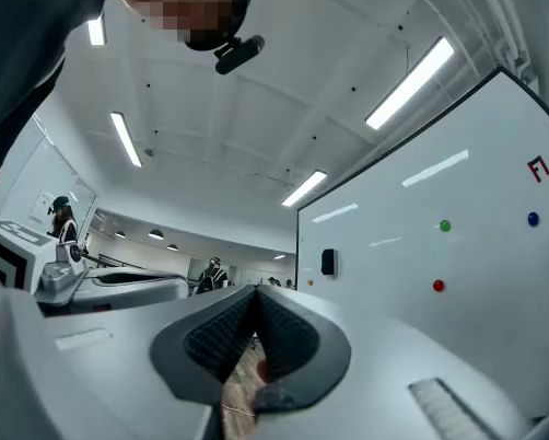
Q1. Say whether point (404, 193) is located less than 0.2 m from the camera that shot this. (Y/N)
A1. N

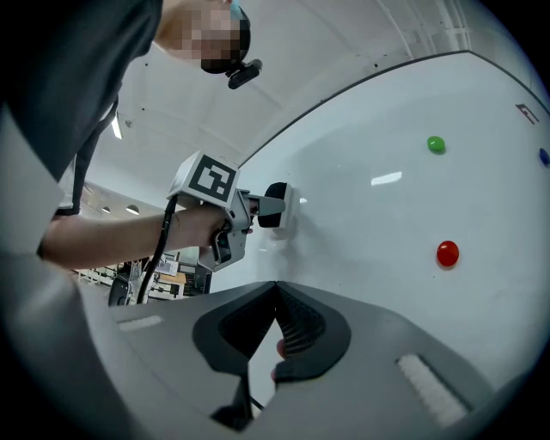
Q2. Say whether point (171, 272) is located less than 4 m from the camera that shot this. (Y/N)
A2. Y

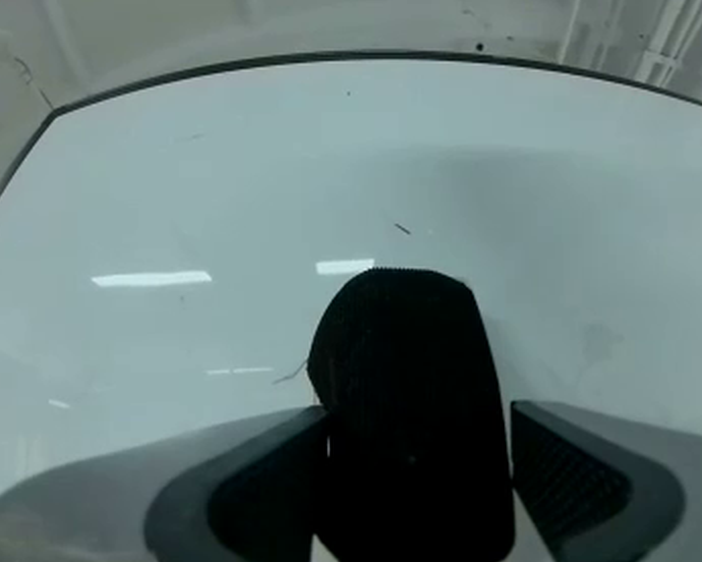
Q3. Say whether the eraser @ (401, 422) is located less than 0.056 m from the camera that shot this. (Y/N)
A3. N

